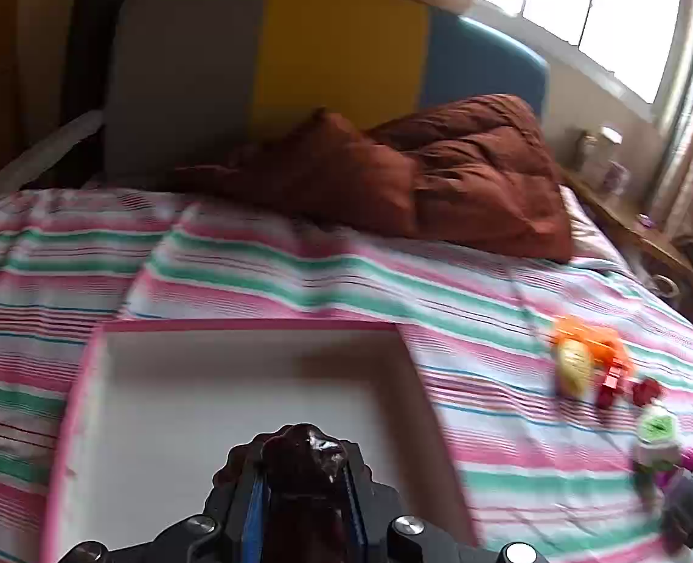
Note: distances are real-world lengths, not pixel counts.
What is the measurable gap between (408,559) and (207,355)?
17.2 cm

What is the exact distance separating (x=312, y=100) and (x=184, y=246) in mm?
642

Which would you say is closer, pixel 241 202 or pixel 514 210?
pixel 241 202

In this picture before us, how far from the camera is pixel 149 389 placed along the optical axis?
0.187 metres

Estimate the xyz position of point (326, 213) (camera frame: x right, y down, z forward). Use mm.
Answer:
(-19, -67, 369)

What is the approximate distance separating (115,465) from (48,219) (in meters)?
0.307

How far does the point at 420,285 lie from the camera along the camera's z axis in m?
0.333

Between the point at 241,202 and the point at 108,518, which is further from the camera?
the point at 241,202

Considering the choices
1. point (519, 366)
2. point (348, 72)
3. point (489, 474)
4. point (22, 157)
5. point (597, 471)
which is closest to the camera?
point (489, 474)

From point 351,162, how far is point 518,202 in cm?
24.5

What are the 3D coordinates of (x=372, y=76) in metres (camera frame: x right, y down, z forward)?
(0.072, -0.486, 0.791)

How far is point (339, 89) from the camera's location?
31.41 inches

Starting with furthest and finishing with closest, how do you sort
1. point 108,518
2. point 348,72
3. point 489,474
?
point 348,72
point 489,474
point 108,518

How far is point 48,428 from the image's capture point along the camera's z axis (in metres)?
0.151

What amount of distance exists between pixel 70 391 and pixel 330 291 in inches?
7.91

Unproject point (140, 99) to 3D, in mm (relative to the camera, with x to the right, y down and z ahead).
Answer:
(-472, -472, 739)

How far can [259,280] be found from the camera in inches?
11.29

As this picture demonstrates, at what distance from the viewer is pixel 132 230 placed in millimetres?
309

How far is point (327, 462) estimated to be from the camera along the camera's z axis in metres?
0.096

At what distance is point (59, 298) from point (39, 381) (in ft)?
0.264

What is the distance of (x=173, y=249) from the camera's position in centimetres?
29.2

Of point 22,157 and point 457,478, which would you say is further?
point 22,157

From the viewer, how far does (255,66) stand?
0.748 meters
